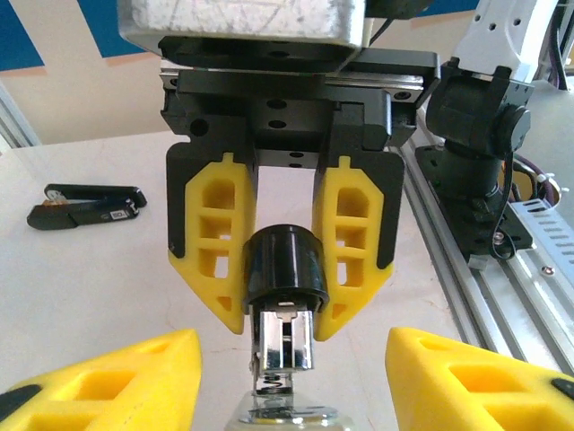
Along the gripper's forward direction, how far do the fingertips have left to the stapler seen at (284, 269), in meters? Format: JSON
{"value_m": 0.014}
